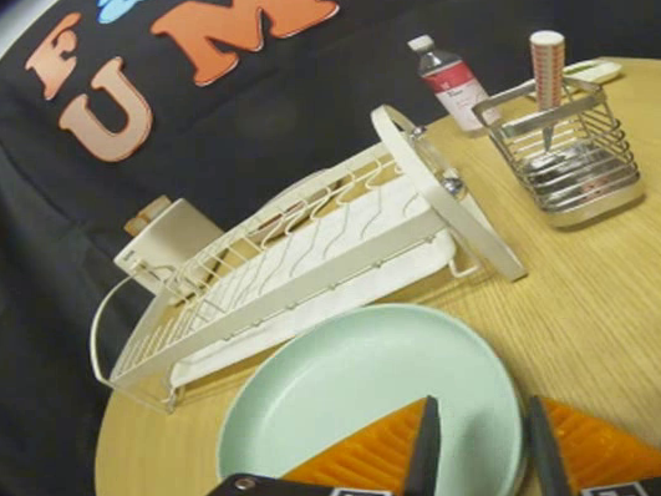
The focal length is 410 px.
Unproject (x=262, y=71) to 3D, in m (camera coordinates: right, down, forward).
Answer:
(-0.166, -0.402, 0.758)

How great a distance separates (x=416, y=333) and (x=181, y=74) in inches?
32.81

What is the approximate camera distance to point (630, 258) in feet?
0.581

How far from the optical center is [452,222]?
21.2 cm

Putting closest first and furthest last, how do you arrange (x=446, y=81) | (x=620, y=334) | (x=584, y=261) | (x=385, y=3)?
(x=620, y=334)
(x=584, y=261)
(x=446, y=81)
(x=385, y=3)

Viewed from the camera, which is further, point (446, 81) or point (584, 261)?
point (446, 81)

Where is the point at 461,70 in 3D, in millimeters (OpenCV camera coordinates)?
(148, -261, 453)

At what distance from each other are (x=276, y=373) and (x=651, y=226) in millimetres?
279

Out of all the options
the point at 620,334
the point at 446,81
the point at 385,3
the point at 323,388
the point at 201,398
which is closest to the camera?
the point at 620,334

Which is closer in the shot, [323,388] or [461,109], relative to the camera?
[323,388]

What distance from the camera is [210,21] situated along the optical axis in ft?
2.296

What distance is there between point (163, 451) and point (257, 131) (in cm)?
70.5

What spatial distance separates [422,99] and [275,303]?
24.98 inches

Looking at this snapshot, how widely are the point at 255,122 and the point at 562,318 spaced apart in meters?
0.786

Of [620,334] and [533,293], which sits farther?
[533,293]

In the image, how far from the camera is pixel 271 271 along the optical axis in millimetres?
475

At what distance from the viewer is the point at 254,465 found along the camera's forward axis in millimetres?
238

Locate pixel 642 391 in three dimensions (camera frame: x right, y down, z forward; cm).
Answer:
(12.0, 6.8, 11.7)

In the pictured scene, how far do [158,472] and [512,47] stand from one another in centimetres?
91.4

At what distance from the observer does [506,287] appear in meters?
0.232

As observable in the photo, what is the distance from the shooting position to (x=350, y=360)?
0.266 metres

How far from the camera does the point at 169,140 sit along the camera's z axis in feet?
2.874

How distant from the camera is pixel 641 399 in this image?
116mm
